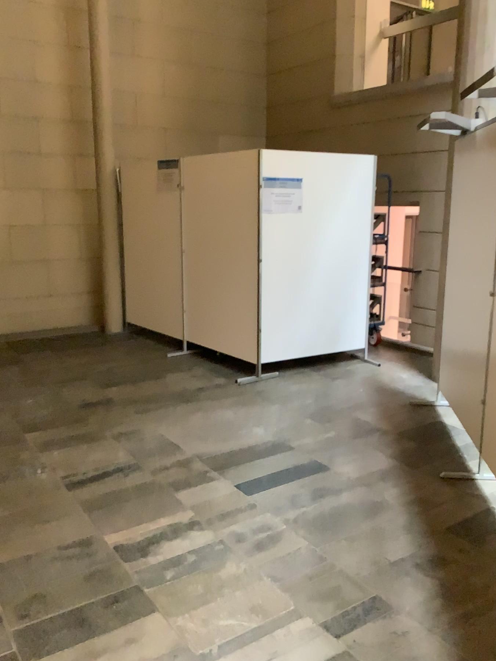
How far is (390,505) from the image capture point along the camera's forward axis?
118 inches

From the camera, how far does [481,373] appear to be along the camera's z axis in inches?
131

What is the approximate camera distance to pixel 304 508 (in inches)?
117

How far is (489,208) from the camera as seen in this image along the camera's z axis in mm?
3274

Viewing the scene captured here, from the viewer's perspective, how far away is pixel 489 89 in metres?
2.57

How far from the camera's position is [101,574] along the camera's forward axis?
245cm

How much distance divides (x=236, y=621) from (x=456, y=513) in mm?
1318

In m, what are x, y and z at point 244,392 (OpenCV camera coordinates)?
(-0.03, 0.50, 4.71)

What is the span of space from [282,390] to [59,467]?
78.2 inches

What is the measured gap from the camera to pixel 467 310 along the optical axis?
11.6 feet

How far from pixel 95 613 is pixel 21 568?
463 millimetres

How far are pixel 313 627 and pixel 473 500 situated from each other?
1.32m

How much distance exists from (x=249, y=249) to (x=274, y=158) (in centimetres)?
79

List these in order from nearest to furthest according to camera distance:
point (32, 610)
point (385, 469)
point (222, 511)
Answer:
point (32, 610), point (222, 511), point (385, 469)

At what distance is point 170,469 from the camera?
3384mm

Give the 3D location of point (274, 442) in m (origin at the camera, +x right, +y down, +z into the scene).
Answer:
(0.17, 0.72, 3.78)

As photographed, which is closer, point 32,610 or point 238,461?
point 32,610

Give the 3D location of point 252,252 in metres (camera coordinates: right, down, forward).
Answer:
(0.04, -0.65, 4.91)

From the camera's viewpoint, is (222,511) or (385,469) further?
(385,469)

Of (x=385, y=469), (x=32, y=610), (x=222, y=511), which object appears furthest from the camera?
(x=385, y=469)

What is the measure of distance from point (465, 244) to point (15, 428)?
3105 millimetres

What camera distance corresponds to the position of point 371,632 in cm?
212
